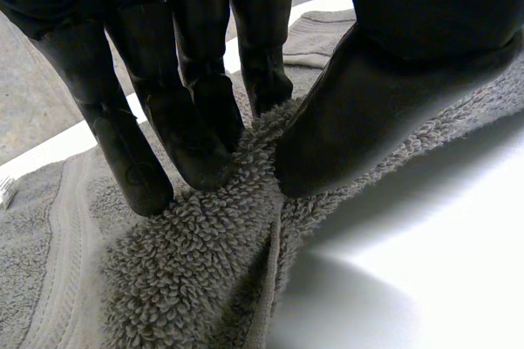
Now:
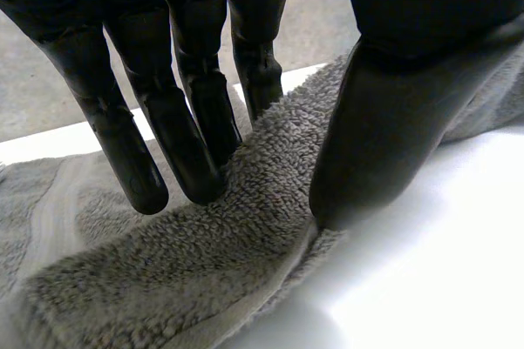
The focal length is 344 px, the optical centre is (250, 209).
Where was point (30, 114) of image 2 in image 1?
[17, 133]
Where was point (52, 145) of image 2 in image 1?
[47, 157]
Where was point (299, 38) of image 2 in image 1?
out of view
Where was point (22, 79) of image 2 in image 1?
out of view
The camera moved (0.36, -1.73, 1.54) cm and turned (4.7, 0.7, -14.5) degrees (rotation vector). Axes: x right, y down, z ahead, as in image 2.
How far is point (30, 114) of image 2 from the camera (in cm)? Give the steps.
Same point in image 1: (17, 133)
Lens distortion: small
With the camera's turn undone = (17, 133) rotated by (-4.7, -0.7, 14.5) degrees = (39, 106)
Parallax in x = 39 - 30 = 9 px, too small to triangulate
Depth ≈ 55.5 cm
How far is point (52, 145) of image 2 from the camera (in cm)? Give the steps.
Same point in image 1: (47, 157)
Lens distortion: small
With the camera's turn undone = (47, 157) rotated by (-4.7, -0.7, 14.5) degrees = (60, 136)
Parallax in y = 136 - 145 = -9 px, too small to triangulate
Depth ≈ 51.2 cm
